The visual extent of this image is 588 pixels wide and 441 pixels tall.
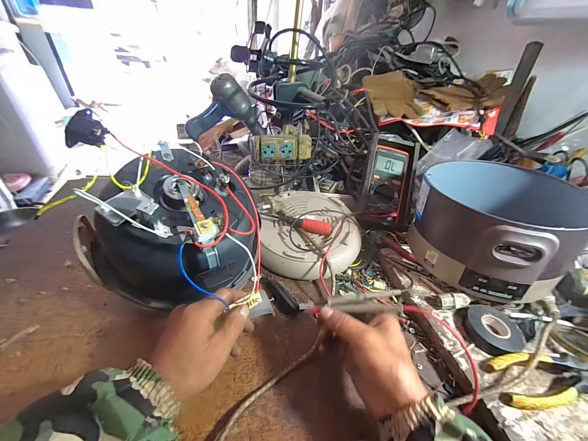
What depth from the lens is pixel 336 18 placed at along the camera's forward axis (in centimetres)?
144.6

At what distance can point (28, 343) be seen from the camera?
32.5 centimetres

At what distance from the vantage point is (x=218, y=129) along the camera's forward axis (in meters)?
1.897

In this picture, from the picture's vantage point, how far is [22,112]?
4.913 feet

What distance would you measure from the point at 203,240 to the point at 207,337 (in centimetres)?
10.2

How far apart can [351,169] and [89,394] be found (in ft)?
2.005

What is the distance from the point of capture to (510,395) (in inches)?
12.16

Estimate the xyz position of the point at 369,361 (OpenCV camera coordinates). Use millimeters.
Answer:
(76, 141, 262)

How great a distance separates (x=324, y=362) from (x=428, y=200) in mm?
300

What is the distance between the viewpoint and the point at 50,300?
37.1 cm

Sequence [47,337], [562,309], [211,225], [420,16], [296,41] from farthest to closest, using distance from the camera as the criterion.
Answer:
[420,16], [296,41], [562,309], [47,337], [211,225]

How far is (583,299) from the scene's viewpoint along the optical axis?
400 mm

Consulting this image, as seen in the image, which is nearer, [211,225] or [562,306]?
[211,225]

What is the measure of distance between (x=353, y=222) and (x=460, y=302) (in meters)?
0.221

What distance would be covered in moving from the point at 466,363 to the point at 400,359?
16.0 cm

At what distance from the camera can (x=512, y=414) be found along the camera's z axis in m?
0.301

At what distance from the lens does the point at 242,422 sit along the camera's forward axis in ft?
0.967

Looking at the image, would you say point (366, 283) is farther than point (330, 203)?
No

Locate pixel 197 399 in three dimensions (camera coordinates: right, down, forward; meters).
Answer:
(-0.111, 0.208, 0.306)

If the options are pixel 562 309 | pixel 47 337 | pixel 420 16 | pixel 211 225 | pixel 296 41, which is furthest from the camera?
pixel 420 16

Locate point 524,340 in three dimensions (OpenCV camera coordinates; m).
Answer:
(0.324, 0.168, 0.364)

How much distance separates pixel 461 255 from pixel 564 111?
650 millimetres
